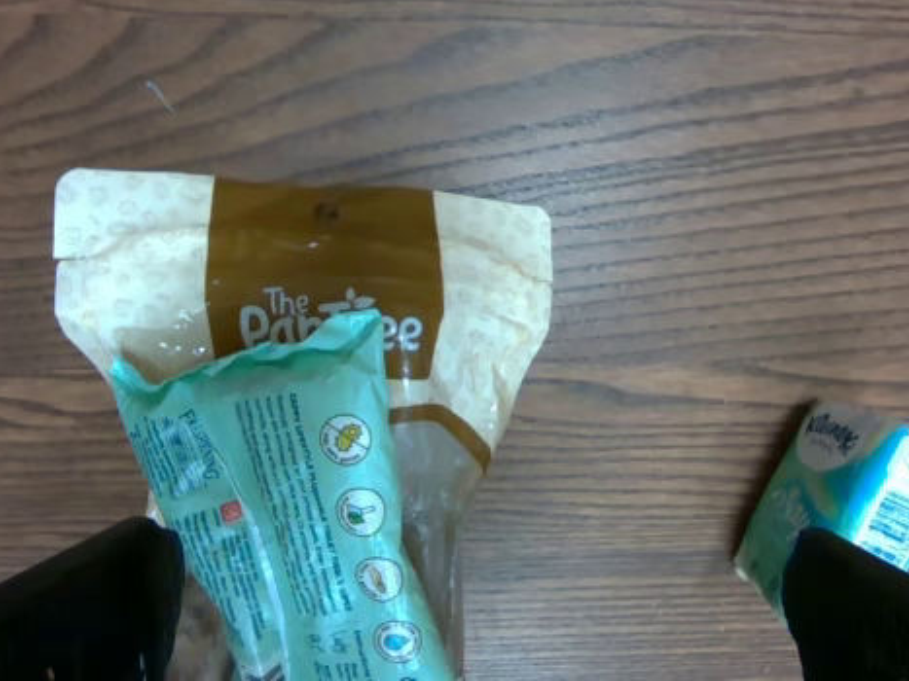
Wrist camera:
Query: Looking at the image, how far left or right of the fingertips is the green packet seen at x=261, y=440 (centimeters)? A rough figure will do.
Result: left by 5
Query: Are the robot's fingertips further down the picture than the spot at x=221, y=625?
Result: no
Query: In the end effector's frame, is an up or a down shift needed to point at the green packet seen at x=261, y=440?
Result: down
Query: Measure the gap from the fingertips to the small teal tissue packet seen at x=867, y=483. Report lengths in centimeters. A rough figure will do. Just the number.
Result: 16
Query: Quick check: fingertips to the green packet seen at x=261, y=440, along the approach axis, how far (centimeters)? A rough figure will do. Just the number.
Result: 6
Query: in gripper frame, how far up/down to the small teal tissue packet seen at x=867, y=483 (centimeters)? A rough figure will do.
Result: down by 6
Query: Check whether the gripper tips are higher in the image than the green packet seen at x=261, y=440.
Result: no
